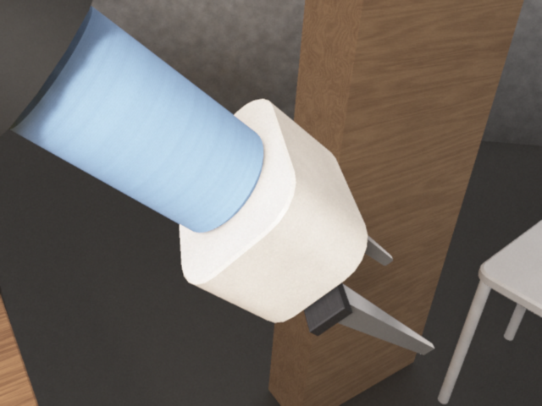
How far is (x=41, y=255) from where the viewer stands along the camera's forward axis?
1.872 m

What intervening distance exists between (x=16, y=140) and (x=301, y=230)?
9.146 feet

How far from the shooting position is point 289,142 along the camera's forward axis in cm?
19.6

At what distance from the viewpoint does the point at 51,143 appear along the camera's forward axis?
15.7cm

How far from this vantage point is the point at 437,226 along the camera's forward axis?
1.249 m

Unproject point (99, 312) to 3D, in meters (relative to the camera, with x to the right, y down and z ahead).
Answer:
(-0.544, 0.348, 1.653)

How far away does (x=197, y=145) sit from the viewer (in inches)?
6.70

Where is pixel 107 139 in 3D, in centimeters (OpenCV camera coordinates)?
(-4.9, -1.9, 15.7)

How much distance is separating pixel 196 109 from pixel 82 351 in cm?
151.6

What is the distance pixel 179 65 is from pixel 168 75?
9.350ft

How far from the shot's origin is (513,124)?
9.652 ft

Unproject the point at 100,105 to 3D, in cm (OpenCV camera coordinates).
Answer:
(-4.9, -2.8, 15.1)

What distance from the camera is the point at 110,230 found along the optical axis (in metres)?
2.030

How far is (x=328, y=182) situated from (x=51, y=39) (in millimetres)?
109

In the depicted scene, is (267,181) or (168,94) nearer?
(168,94)

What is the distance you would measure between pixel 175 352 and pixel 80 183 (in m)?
1.100

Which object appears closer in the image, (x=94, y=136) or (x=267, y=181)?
(x=94, y=136)

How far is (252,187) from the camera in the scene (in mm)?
185

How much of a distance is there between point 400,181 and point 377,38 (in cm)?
33.4

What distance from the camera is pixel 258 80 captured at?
2.901 metres
